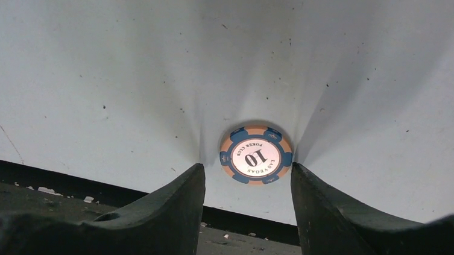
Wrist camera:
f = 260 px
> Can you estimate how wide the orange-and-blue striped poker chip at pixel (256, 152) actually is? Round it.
Something like 4 centimeters.
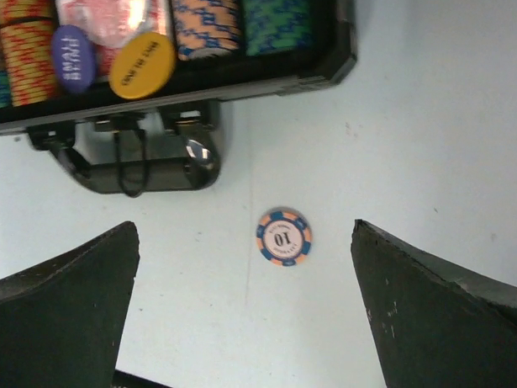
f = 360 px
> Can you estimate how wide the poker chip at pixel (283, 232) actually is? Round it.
Something like 4 centimeters.
